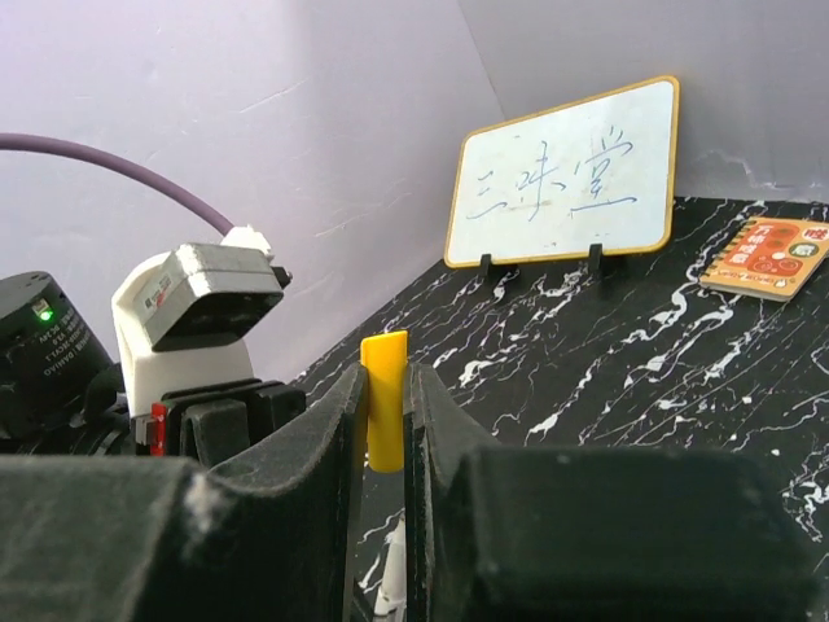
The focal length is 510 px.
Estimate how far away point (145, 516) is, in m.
0.031
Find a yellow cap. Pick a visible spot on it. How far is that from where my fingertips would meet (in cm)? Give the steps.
Where the fingertips would meet: at (387, 373), depth ≈ 14.9 cm
Yellow cap: at (384, 353), depth ≈ 14.2 cm
Forward = object depth - fingertip depth = 14.2 - 14.9 = -0.7 cm
Right of the fingertips ≈ -0.1 cm
Down from the fingertips ≈ -0.6 cm
Straight-line distance = √(forward² + right² + down²) = √((-0.7)² + (-0.1)² + (-0.6)²) = 0.9 cm
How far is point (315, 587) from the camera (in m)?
0.063
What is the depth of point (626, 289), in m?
0.539
